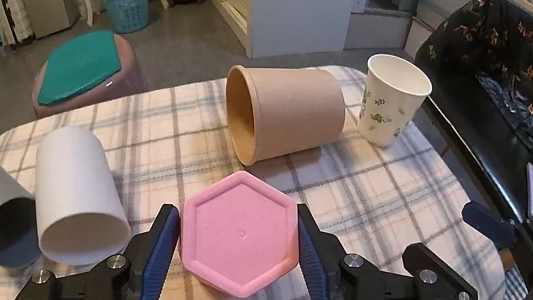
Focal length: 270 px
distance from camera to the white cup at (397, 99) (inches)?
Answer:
8 inches
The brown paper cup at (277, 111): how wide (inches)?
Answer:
3 inches
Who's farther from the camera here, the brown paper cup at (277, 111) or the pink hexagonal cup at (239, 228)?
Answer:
the brown paper cup
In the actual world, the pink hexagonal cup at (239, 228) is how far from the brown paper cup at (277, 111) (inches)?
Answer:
5 inches
